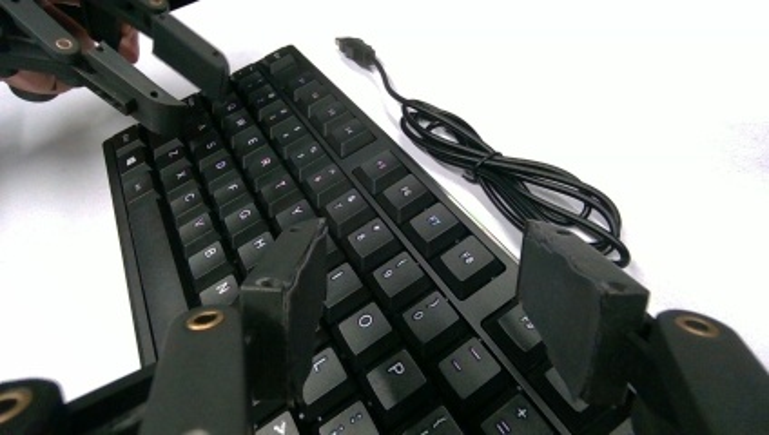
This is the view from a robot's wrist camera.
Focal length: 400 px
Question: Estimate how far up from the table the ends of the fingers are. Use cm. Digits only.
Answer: 4.6

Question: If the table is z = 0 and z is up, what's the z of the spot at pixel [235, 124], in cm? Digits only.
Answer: 1.9

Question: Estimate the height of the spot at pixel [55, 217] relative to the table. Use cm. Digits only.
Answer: 0.0

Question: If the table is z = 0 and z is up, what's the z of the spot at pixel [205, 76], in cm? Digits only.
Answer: 3.2

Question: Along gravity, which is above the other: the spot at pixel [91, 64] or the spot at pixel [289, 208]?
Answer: spot at pixel [91, 64]

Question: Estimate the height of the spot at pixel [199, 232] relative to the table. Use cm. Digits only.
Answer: 1.8

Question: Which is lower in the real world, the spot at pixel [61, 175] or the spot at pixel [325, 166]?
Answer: spot at pixel [61, 175]

